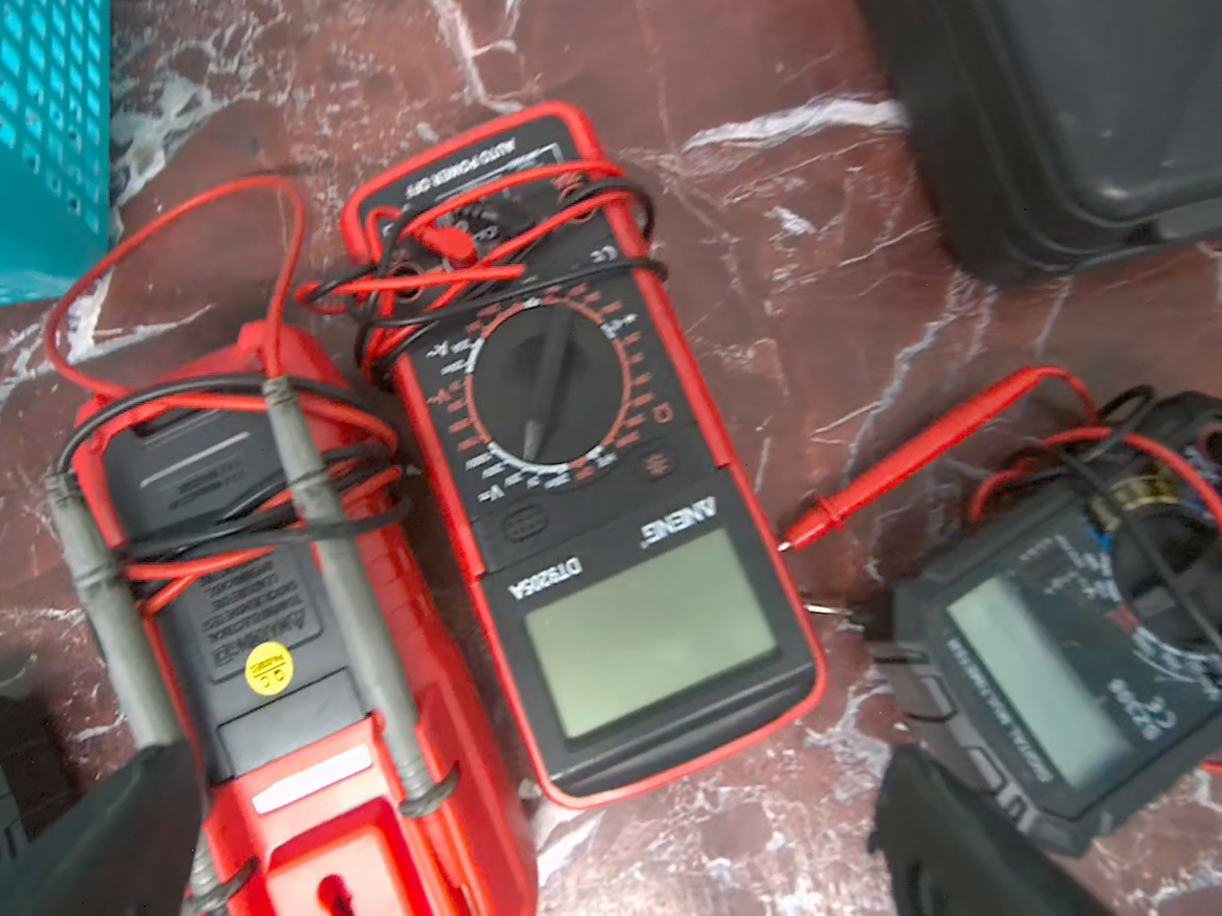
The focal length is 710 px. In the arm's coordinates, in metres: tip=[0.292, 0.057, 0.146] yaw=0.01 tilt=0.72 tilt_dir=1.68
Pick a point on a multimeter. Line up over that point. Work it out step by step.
Multimeter: pixel (650, 638)
Spot straight below the gripper: (559, 673)
Gap right in the picture ≈ 0.025 m
Gap up in the picture ≈ 0.009 m
Picture right, in the arm's axes = (cos(yaw), sin(yaw)) = (cos(0.01), sin(0.01)) = (1.000, 0.010)
Picture up, in the arm's axes = (-sin(yaw), cos(yaw)) = (-0.010, 1.000)
Move = gap right × picture right + gap up × picture up = 0.025 × (1.000, 0.010) + 0.009 × (-0.010, 1.000) = (0.025, 0.009) m
New position = tip + move = (0.292, 0.057) + (0.025, 0.009) = (0.317, 0.066) m
Distance to move = √(0.025² + 0.009²) = 0.027 m
Already lined up (within 0.02 m)? 0.027 ≥ 0.02, so no
